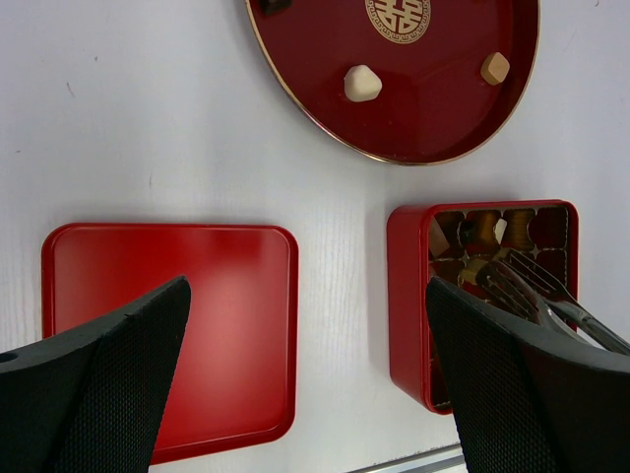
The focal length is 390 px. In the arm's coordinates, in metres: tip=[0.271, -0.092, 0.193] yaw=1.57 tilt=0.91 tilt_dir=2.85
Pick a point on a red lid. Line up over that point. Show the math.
Red lid: at (232, 391)
Going straight down, the gripper lands at: (233, 256)
Error right in the picture ≈ -0.001 m
Error up in the picture ≈ -0.114 m
Picture right, in the arm's axes = (cos(yaw), sin(yaw)) = (cos(1.57), sin(1.57)) = (0.001, 1.000)
Picture up, in the arm's axes = (-sin(yaw), cos(yaw)) = (-1.000, 0.001)
Move = error right × picture right + error up × picture up = -0.001 × (0.001, 1.000) + (-0.114) × (-1.000, 0.001) = (0.114, -0.001) m
New position = tip + move = (0.271, -0.092) + (0.114, -0.001) = (0.385, -0.093) m
Distance to move = √(0.114² + (-0.001)²) = 0.114 m
Lined up already (within 0.02 m)? 0.114 ≥ 0.02, so no
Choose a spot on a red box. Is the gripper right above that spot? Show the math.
Red box: at (414, 370)
Going straight down, the gripper lands at: (233, 256)
Error right in the picture ≈ 0.151 m
Error up in the picture ≈ -0.100 m
Picture right, in the arm's axes = (cos(yaw), sin(yaw)) = (cos(1.57), sin(1.57)) = (0.001, 1.000)
Picture up, in the arm's axes = (-sin(yaw), cos(yaw)) = (-1.000, 0.001)
Move = error right × picture right + error up × picture up = 0.151 × (0.001, 1.000) + (-0.100) × (-1.000, 0.001) = (0.100, 0.151) m
New position = tip + move = (0.271, -0.092) + (0.100, 0.151) = (0.371, 0.059) m
Distance to move = √(0.100² + 0.151²) = 0.181 m
Lined up (within 0.02 m)? 0.181 ≥ 0.02, so no
